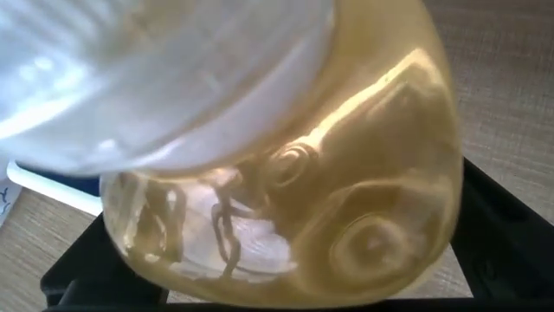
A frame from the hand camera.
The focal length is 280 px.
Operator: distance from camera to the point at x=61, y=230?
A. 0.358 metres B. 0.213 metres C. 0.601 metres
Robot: B
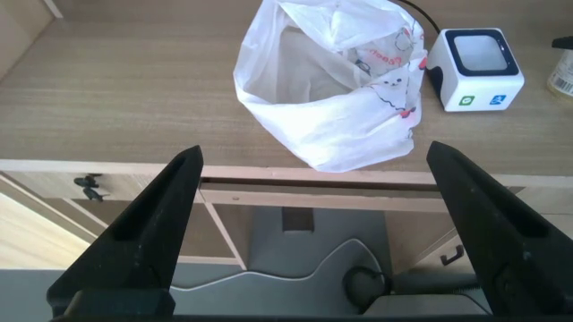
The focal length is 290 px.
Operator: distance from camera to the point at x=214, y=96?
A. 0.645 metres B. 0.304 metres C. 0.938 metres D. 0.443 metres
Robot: D
